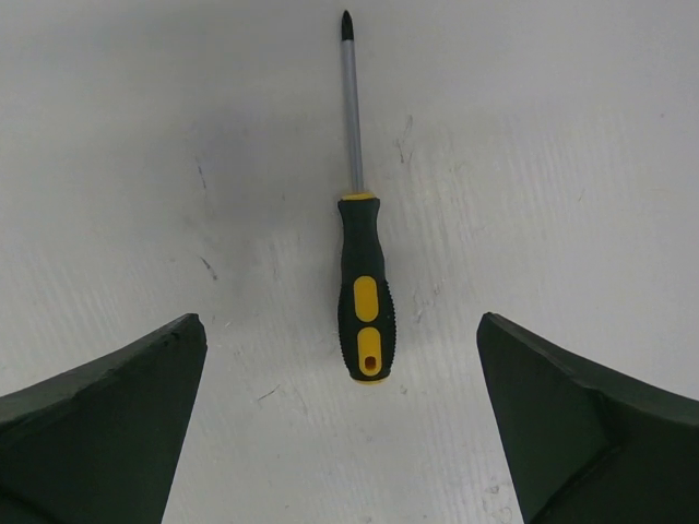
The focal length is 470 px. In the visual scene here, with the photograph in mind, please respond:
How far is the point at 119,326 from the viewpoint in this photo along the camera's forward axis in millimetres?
222

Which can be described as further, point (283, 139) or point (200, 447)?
point (200, 447)

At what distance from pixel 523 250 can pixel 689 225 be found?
8.1 centimetres

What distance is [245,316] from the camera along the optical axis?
0.223 metres

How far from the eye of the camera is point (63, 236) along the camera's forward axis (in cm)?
21.1

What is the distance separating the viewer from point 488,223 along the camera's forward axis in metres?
0.219

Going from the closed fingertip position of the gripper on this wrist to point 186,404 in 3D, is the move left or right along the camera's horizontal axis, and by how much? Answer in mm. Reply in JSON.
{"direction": "left", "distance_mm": 43}

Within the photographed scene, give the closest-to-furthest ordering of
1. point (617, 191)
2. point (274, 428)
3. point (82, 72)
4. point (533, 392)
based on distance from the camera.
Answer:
point (533, 392) < point (82, 72) < point (617, 191) < point (274, 428)

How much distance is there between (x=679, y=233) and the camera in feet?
0.734

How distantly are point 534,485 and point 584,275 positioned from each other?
0.146 metres

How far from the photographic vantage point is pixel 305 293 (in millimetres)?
222

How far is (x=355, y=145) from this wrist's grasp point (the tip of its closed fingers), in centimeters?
9.0

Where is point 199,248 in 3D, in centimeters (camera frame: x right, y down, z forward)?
(-6.9, -0.6, 21.5)

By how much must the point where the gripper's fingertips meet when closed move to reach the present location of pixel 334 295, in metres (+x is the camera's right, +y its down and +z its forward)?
(-0.005, -0.003, 0.074)

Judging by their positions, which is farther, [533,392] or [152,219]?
[152,219]

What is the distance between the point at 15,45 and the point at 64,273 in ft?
0.320

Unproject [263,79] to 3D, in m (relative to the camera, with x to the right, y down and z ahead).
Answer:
(-0.036, -0.077, 0.200)

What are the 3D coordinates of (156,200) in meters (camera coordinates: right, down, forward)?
(-0.086, -0.027, 0.209)

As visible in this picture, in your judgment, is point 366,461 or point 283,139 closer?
point 283,139

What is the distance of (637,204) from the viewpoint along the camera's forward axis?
220 mm

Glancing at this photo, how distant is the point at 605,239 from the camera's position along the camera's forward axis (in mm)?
223

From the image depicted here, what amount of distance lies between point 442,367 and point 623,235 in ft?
0.349

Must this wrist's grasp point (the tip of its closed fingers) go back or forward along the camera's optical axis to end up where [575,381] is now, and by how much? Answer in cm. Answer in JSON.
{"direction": "back", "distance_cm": 5.9}

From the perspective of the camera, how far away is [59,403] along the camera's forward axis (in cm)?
7.7

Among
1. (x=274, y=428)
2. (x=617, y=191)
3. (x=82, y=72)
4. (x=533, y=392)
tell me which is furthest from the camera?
(x=274, y=428)

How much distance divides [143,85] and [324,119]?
0.254 ft

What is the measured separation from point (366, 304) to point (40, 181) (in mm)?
152
